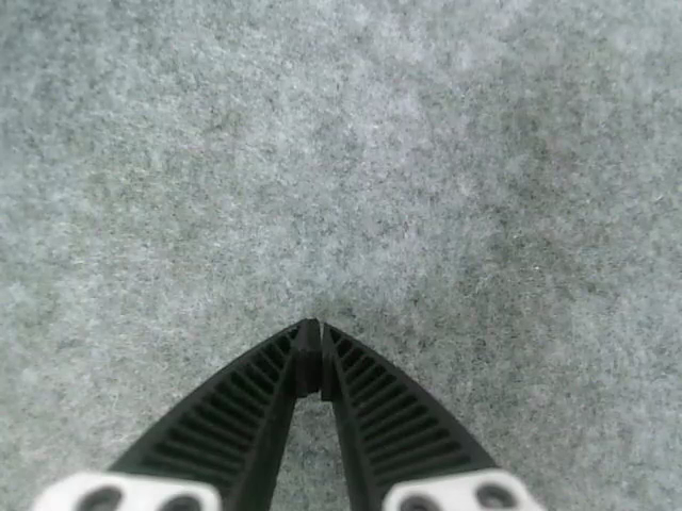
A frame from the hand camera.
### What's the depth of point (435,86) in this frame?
149 millimetres

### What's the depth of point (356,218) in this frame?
142 millimetres

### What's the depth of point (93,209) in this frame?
134 millimetres

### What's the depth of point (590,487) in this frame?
140 millimetres

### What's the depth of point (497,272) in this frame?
145 millimetres

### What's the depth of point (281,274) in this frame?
137 millimetres

